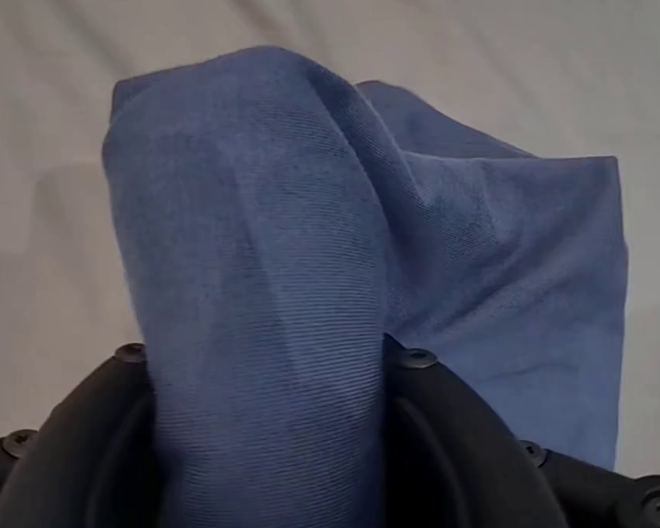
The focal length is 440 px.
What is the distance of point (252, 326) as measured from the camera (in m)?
0.090

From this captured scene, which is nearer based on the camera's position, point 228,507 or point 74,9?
point 228,507

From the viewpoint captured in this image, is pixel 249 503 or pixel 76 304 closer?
pixel 249 503

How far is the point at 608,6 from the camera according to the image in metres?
0.282

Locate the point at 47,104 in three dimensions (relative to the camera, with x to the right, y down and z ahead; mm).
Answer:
(-119, -61, 152)

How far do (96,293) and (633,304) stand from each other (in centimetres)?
28.2

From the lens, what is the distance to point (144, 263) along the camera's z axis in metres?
0.097

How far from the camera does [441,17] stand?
0.219 m

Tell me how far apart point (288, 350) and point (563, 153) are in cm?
21.5

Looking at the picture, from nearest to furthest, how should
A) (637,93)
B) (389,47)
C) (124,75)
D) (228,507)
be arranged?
(228,507) → (124,75) → (389,47) → (637,93)

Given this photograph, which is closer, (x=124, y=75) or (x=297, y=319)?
(x=297, y=319)

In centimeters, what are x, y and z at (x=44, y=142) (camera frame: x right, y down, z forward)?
(-11.6, -4.3, 15.1)

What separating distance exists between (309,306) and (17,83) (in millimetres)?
163

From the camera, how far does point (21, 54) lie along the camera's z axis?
0.487 feet

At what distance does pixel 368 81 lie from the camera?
19.8 cm

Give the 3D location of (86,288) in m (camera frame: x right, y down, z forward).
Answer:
(-0.090, 0.014, 0.152)

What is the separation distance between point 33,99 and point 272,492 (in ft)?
0.567

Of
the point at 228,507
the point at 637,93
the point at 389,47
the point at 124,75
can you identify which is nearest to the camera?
the point at 228,507

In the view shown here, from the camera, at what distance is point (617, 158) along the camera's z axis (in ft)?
0.814

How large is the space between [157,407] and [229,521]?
0.092ft

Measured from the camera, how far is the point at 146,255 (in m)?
0.097

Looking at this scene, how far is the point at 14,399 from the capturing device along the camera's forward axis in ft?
0.456

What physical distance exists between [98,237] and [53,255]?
20 mm
